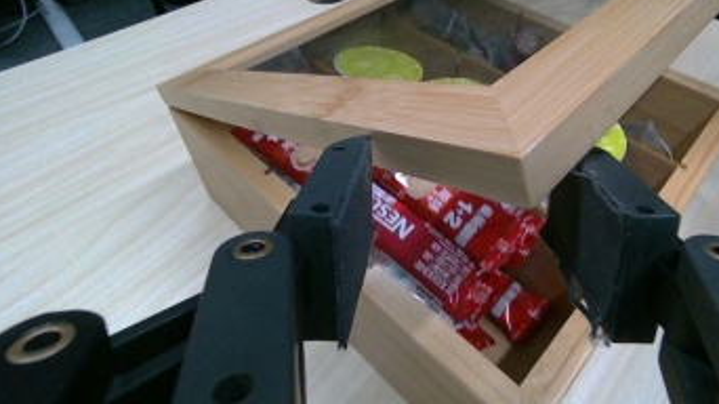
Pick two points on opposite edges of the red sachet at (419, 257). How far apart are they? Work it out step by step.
True size: about 2.0 cm
Opposite edges: (406, 272), (441, 235)
Apparent size = sqrt((441 - 406)^2 + (272 - 235)^2) = 51 px
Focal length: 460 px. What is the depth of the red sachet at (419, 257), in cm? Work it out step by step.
Distance from the camera = focal length * true size / apparent size = 460 * 2.0 / 51 = 18.0 cm
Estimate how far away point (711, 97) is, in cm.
25.9
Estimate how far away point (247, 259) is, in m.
0.065
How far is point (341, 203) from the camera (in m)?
0.075
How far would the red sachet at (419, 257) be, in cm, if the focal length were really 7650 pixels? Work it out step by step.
Distance from the camera = focal length * true size / apparent size = 7650 * 2.0 / 51 = 300.0 cm
